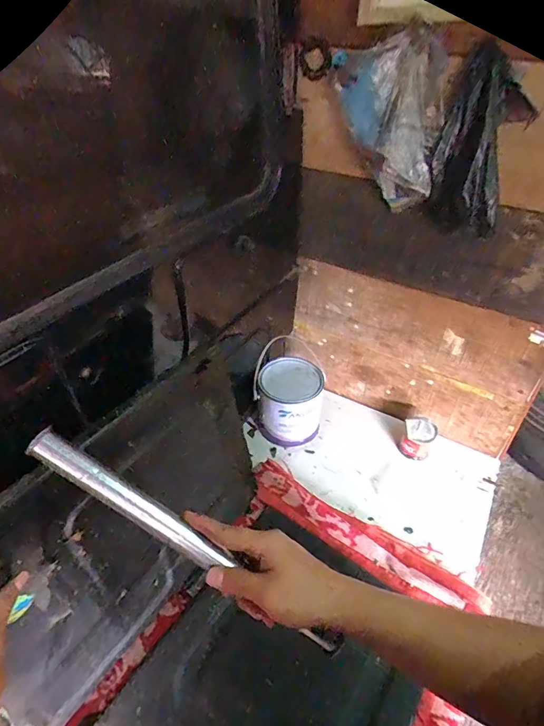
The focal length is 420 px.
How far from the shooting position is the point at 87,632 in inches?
21.70

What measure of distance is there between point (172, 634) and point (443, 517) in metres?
0.538

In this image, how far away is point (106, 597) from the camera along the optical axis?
0.571m

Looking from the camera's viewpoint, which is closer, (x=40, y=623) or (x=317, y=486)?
(x=40, y=623)

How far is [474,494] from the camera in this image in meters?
0.874

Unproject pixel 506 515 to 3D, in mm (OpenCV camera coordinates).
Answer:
(855, 554, 1526)

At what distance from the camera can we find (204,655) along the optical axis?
0.633m

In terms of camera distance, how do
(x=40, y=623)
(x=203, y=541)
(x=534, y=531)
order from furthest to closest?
(x=534, y=531)
(x=40, y=623)
(x=203, y=541)

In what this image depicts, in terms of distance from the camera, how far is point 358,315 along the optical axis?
92.1 centimetres

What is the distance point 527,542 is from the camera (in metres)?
1.480

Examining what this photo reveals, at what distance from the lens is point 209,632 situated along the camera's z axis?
65.1 centimetres

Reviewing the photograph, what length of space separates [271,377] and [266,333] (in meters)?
0.166

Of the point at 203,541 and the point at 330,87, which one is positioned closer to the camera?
the point at 203,541

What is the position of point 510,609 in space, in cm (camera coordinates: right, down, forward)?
(78.8, 81.2, 138.4)

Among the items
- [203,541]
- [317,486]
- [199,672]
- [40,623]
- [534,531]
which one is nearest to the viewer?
[203,541]

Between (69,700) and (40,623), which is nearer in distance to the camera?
(40,623)

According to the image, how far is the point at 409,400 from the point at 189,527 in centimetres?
71.4

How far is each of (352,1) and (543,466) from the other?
160.4 cm

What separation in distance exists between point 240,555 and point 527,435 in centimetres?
153.0

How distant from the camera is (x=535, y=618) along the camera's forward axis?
4.573ft

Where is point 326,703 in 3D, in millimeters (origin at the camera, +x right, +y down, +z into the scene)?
(78, 492, 606)

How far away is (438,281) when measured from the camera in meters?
0.824

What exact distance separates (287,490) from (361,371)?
1.147ft
